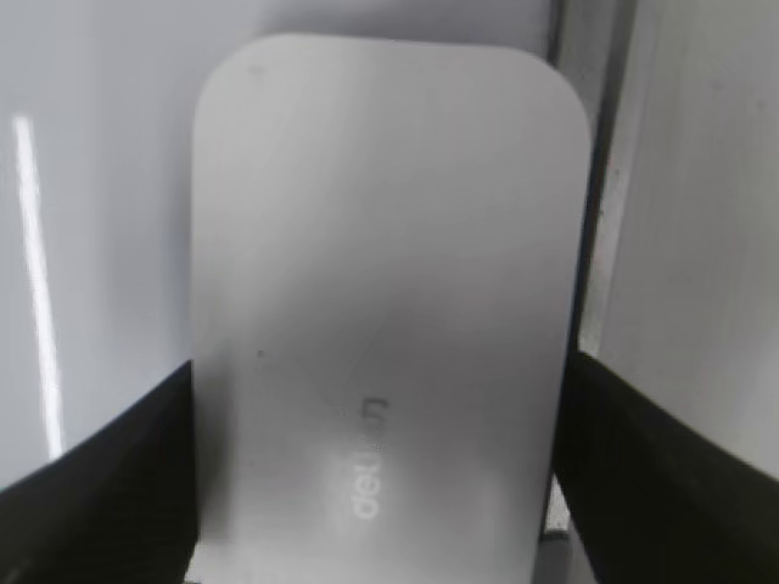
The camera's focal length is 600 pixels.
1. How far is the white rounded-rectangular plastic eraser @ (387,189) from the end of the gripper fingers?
Around 4.6 cm
